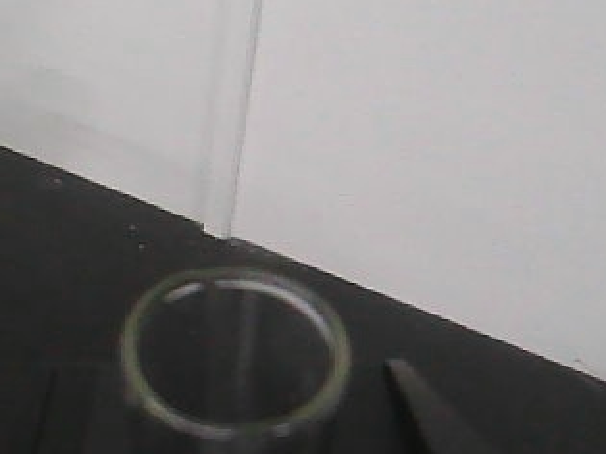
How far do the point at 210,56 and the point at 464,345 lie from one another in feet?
1.19

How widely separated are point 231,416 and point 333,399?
0.01m

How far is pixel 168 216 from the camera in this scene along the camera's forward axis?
3.272 ft

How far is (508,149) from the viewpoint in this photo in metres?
0.82

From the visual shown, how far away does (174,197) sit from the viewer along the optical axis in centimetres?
100.5

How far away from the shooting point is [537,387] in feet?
2.72

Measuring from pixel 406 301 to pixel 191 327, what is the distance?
82.9 centimetres

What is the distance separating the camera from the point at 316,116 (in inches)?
35.20

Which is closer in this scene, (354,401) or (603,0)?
(354,401)

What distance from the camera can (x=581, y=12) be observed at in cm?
75.8

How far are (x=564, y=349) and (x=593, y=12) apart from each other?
294mm

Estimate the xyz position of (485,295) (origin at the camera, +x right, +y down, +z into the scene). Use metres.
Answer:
(0.163, 0.061, 0.880)

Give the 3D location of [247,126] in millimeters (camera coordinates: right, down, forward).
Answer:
(-55, -100, 932)

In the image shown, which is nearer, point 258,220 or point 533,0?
point 533,0

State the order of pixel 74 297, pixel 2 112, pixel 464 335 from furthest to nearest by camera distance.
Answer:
pixel 2 112, pixel 464 335, pixel 74 297

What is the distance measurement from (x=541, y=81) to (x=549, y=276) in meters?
0.17

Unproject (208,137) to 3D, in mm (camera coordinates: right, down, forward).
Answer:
(-96, -91, 957)

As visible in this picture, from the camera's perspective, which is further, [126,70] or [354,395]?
[126,70]

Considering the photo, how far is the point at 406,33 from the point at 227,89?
193mm

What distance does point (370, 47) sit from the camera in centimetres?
84.6

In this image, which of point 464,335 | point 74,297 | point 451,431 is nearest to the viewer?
point 451,431

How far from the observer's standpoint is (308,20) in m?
0.86

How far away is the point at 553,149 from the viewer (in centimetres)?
80.6
